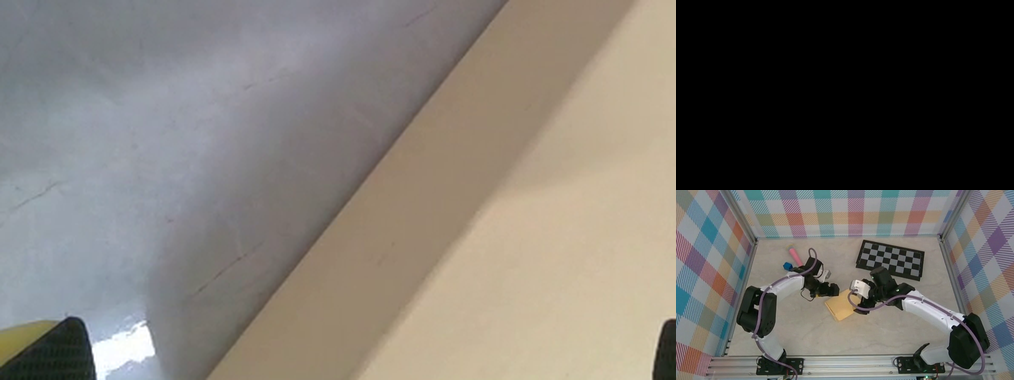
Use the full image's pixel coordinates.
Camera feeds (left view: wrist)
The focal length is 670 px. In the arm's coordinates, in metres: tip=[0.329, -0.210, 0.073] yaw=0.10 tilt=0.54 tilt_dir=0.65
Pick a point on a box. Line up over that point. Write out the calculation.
Box: pixel (599, 258)
Spot straight below the gripper: (250, 229)
Offset right in the picture ≈ 0.048 m
Offset up in the picture ≈ 0.003 m
Picture right, in the arm's axes = (cos(yaw), sin(yaw)) = (cos(0.10), sin(0.10)) = (0.995, 0.100)
Picture up, in the arm's axes = (-sin(yaw), cos(yaw)) = (-0.100, 0.995)
Move = offset right × picture right + offset up × picture up = 0.048 × (0.995, 0.100) + 0.003 × (-0.100, 0.995) = (0.047, 0.008) m
New position = tip + move = (0.329, -0.210) + (0.047, 0.008) = (0.376, -0.202) m
Distance to move = √(0.047² + 0.008²) = 0.048 m
Lined up to begin with (within 0.02 m)? 0.048 ≥ 0.02, so no
